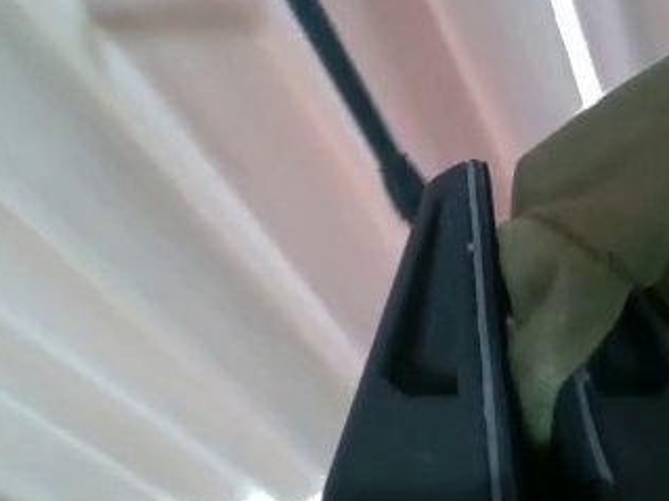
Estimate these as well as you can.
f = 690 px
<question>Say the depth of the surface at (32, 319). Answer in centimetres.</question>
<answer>The depth is 101.6 cm.</answer>
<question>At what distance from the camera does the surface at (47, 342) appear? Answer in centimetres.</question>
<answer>105.5 cm, roughly.</answer>
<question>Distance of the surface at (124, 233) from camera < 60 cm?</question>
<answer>no</answer>
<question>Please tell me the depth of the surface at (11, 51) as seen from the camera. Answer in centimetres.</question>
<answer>I'd estimate 71.2 cm.</answer>
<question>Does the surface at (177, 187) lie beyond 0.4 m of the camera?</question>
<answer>yes</answer>
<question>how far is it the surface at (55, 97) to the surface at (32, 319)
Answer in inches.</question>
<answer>It comes to 15.2 in.</answer>
